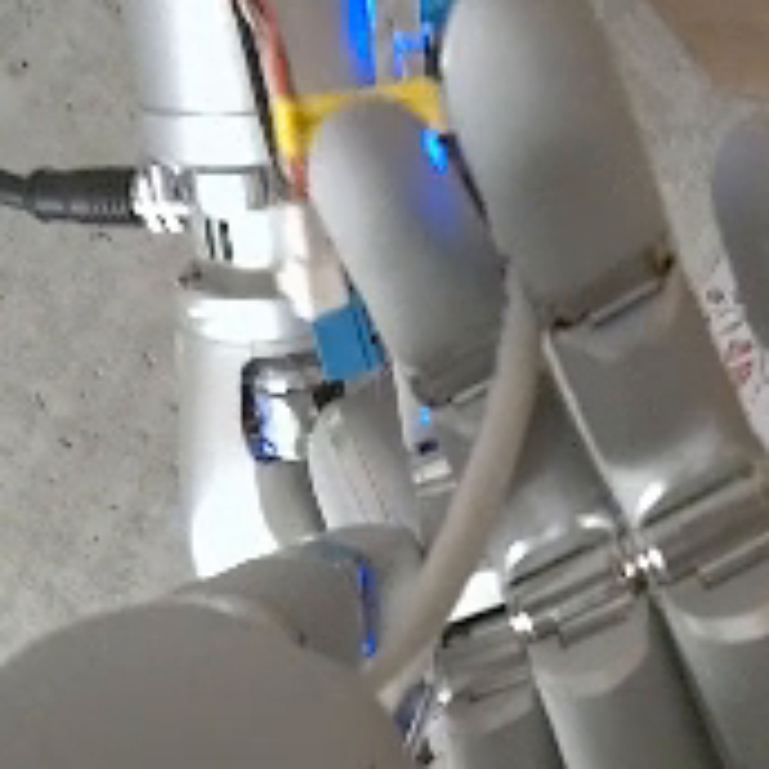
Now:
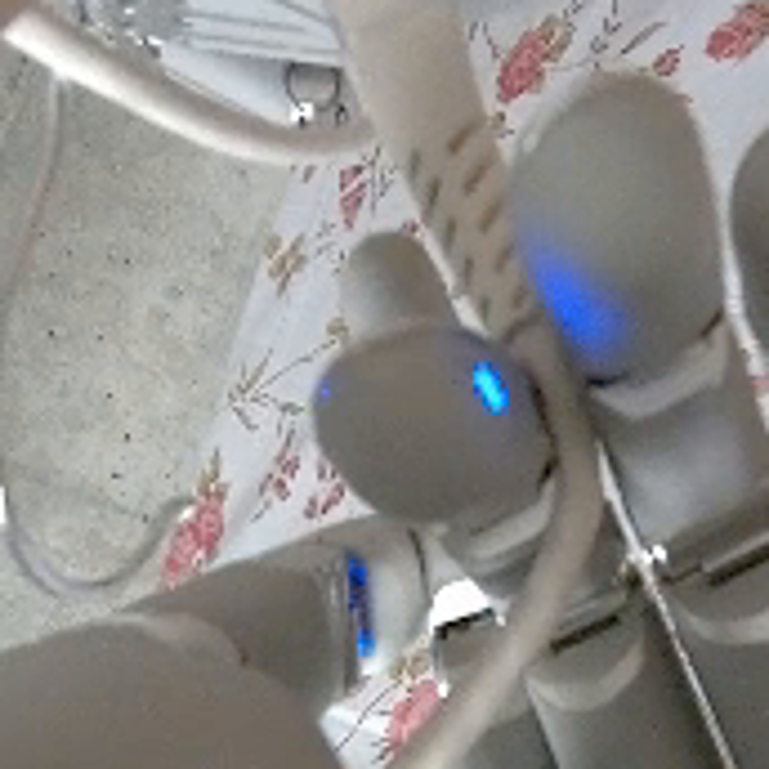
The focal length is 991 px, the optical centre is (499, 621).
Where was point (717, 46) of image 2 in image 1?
out of view
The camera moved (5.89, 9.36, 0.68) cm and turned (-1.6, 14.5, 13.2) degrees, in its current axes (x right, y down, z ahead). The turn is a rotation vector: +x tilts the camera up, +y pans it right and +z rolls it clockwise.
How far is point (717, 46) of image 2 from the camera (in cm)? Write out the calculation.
In image 1: out of view, so can't triangulate
Depth: about 56.4 cm
